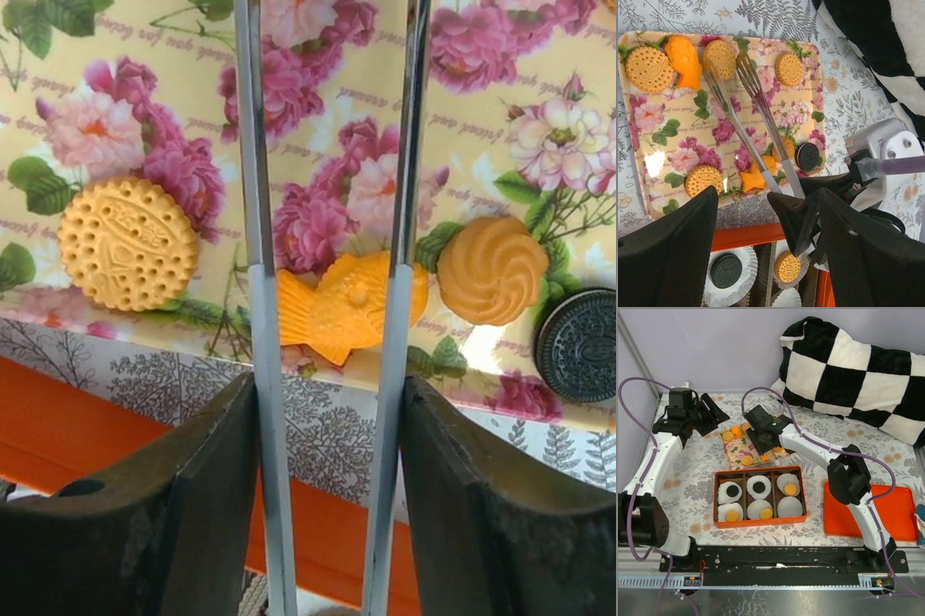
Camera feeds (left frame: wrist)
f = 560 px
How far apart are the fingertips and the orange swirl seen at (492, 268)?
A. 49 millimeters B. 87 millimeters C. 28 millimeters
B

